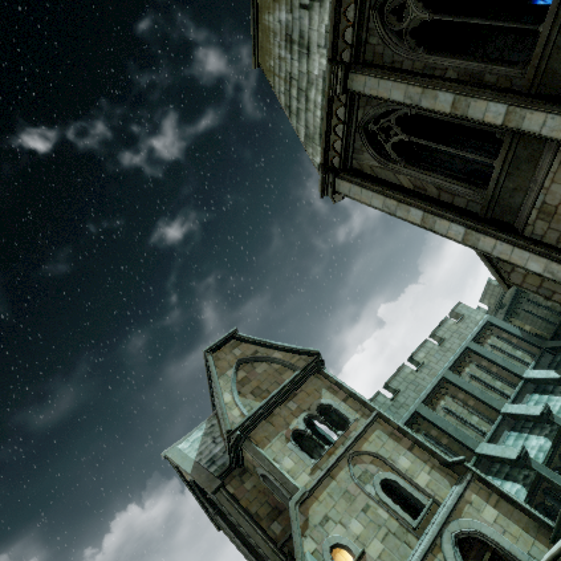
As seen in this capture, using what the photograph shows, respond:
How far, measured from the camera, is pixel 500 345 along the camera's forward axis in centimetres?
2807

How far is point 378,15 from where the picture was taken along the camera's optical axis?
11420 mm

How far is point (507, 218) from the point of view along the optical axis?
11.8 metres

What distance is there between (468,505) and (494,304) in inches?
794

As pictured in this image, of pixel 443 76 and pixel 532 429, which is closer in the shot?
pixel 443 76

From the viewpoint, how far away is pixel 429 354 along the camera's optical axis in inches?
1068

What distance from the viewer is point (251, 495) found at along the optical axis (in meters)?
20.6

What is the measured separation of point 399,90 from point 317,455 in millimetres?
23046

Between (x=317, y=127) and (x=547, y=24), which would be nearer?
(x=547, y=24)

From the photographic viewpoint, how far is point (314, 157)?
15323 millimetres

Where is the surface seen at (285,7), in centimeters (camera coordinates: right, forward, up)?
(18, 1451, 960)

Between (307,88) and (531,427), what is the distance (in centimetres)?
2038

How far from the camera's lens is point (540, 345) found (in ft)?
91.2

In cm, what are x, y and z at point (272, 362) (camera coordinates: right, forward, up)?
(-46, 2331, -443)

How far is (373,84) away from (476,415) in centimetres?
1964

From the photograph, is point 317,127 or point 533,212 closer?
point 533,212

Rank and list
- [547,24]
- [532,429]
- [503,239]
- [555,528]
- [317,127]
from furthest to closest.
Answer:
[532,429]
[555,528]
[317,127]
[503,239]
[547,24]

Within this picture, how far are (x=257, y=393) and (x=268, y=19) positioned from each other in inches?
669

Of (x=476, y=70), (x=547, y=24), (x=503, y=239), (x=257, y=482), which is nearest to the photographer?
(x=547, y=24)

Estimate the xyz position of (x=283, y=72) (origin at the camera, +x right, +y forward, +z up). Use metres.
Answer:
(0.10, 16.04, 8.05)

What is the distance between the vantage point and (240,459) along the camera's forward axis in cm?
2102

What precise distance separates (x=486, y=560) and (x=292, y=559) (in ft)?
24.6

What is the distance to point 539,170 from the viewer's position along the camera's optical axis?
1065 centimetres
